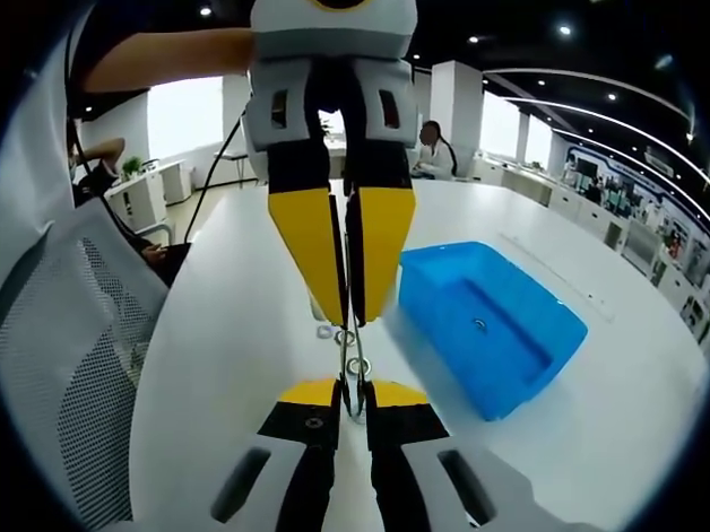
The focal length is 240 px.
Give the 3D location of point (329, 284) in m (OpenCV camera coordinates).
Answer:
(-0.008, 0.006, 0.077)

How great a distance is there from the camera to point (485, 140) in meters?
3.910

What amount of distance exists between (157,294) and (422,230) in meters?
0.420

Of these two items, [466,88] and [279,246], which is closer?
[279,246]

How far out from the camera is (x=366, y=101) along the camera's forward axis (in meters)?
0.087

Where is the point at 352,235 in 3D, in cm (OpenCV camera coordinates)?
(-0.1, -1.1, 8.5)

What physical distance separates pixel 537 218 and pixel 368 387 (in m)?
0.774

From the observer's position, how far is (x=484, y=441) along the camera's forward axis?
11.5 cm

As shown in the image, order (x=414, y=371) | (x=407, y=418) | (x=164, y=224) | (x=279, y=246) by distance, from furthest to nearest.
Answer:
(x=164, y=224)
(x=279, y=246)
(x=414, y=371)
(x=407, y=418)

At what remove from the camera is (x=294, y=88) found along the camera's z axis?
83 millimetres

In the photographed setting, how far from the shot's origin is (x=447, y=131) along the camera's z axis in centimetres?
349.0

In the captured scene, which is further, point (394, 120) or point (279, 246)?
point (279, 246)

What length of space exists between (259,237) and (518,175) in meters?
3.278

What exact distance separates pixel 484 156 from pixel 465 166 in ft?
4.150

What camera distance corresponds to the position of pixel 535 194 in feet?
8.317

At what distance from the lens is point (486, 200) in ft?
2.199

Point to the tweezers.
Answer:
(343, 356)

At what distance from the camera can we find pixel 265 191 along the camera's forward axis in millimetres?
620
